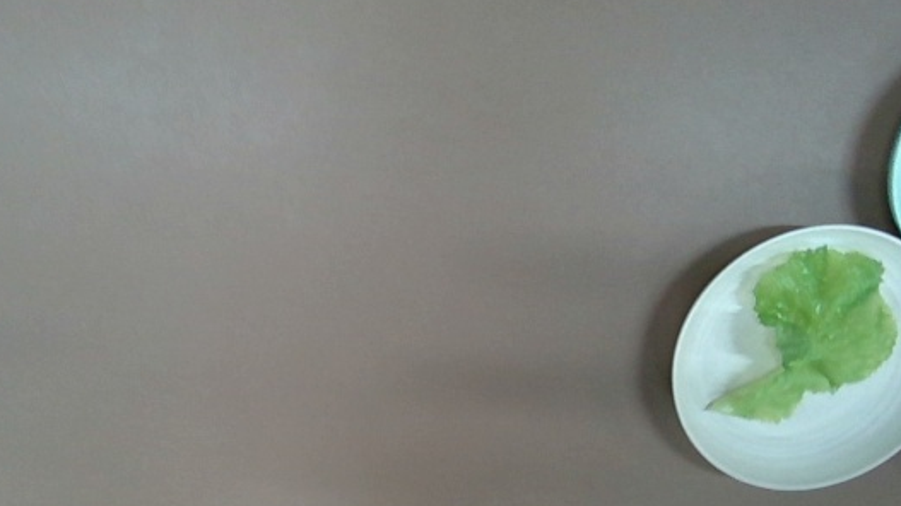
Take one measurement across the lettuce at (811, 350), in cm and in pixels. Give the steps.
Physical size: about 14.4 cm
Edges: (786, 417), (848, 253)
Apparent size = sqrt((848 - 786)^2 + (417 - 253)^2) = 175 px
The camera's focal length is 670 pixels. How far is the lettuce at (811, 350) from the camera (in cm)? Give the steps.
Distance = focal length * physical size / apparent size = 670 * 14.4 / 175 = 55.1 cm
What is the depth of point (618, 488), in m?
0.601
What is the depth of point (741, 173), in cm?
52.9
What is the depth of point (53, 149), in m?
0.543
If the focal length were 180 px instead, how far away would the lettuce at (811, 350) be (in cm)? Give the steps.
Distance = focal length * physical size / apparent size = 180 * 14.4 / 175 = 14.8 cm
